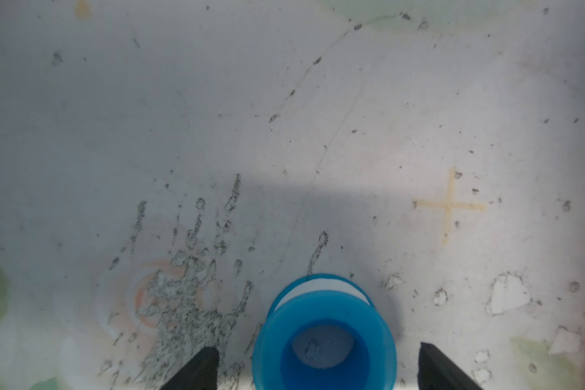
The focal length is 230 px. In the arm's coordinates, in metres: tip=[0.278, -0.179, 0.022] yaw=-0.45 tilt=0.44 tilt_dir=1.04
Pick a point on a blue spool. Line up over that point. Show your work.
Blue spool: at (324, 308)
Where the gripper would land: (316, 335)
Offset right in the image ≈ 0.003 m
Offset up in the image ≈ 0.019 m
Image right, in the arm's axes = (cos(yaw), sin(yaw)) = (cos(-0.45), sin(-0.45)) = (0.900, -0.435)
Image up, in the arm's axes = (-sin(yaw), cos(yaw)) = (0.435, 0.900)
Move = offset right × image right + offset up × image up = 0.003 × (0.900, -0.435) + 0.019 × (0.435, 0.900) = (0.011, 0.016) m
New position = tip + move = (0.278, -0.179) + (0.011, 0.016) = (0.289, -0.163) m
Distance to move = √(0.011² + 0.016²) = 0.019 m
Already lined up (within 0.02 m)? 0.019 < 0.02, so yes
